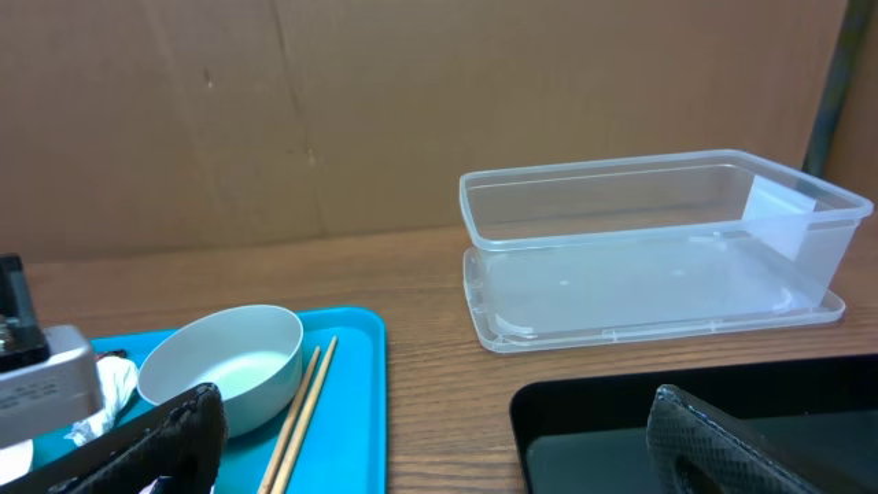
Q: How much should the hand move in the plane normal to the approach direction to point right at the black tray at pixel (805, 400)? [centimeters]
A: To center the black tray at pixel (805, 400) on the tool axis, the gripper moves 24.8 centimeters to the right and 14.6 centimeters down.
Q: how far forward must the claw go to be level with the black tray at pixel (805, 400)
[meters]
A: Roughly 0.156 meters.
